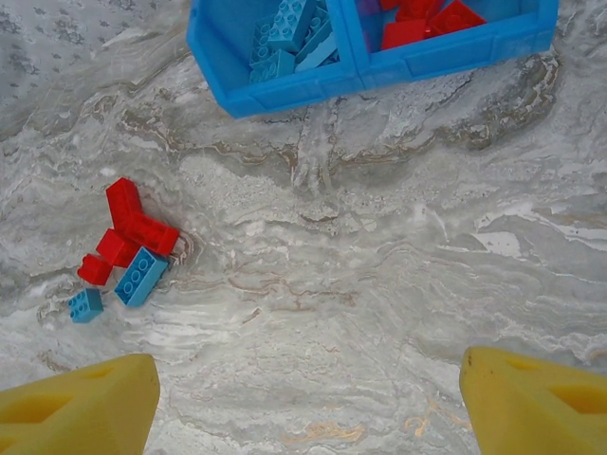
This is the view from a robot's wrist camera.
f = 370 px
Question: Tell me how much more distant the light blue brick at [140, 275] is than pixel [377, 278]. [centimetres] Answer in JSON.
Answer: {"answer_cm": 9.0}

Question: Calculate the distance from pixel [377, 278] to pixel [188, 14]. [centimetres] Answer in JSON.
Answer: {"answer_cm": 48.2}

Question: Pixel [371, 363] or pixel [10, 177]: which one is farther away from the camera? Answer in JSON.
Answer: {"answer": "pixel [10, 177]"}

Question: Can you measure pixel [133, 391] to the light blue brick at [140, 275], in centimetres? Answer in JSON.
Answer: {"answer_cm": 37.3}

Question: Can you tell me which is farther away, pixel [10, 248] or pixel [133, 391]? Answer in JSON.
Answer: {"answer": "pixel [10, 248]"}

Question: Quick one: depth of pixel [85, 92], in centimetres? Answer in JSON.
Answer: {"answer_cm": 60.3}

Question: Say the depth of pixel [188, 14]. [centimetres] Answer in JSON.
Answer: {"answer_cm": 54.5}

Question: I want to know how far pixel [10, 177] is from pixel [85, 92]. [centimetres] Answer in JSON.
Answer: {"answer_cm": 20.2}

